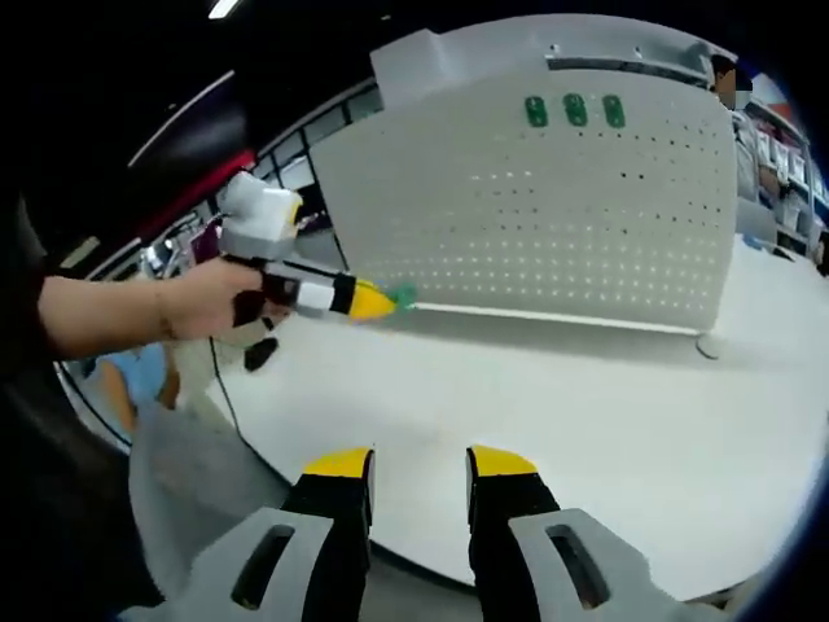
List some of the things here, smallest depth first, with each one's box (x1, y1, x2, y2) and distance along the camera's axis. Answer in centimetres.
1. green plastic part: [525, 96, 548, 127], 24.2 cm
2. white pegboard: [312, 70, 737, 330], 27.2 cm

